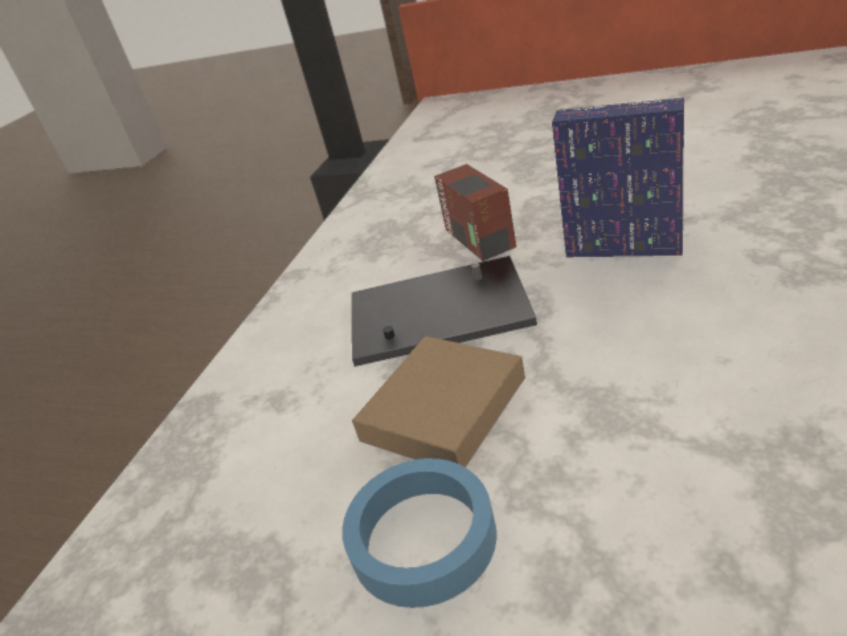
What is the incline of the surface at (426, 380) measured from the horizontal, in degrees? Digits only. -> 0
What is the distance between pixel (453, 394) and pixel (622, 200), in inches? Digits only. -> 10.5
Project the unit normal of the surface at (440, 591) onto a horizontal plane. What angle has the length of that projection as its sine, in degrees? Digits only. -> 90
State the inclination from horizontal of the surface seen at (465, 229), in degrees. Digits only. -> 90
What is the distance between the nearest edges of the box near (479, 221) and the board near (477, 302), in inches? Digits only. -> 0.6
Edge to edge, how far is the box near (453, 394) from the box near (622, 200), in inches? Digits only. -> 7.4
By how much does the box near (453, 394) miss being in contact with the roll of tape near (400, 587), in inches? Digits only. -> 0.3
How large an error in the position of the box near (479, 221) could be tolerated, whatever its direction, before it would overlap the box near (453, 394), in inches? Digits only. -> 6.4
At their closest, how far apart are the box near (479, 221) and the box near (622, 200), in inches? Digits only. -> 2.2
